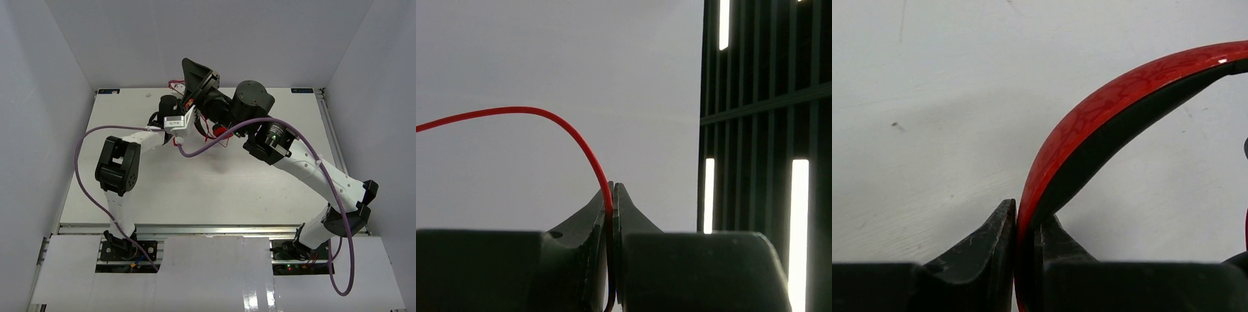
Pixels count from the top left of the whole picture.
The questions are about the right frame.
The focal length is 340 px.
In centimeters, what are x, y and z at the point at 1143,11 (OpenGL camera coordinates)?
(12.6, 17.6, -41.4)

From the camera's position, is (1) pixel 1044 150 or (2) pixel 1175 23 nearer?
(1) pixel 1044 150

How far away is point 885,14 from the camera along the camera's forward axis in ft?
0.902

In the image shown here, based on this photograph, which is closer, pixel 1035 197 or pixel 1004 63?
pixel 1035 197

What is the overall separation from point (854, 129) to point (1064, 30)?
224 mm

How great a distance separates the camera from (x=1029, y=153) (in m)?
0.287

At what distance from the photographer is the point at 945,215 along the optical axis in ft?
0.795

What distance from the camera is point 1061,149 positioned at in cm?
10.4

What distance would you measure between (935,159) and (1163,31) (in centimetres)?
32.6

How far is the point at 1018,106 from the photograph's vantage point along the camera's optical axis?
0.976ft

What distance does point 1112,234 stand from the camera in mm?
294

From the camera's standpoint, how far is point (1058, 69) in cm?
33.0

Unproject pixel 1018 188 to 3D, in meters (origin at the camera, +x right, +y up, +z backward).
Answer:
(-0.018, -0.027, -0.272)

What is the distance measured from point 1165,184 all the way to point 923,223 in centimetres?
23.6

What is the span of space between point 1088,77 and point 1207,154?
0.542ft

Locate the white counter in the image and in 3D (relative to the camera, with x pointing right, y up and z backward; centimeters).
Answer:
(901, 92), at (-10.7, 4.9, -25.9)

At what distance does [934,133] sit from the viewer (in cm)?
25.9

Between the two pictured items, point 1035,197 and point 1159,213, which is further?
point 1159,213
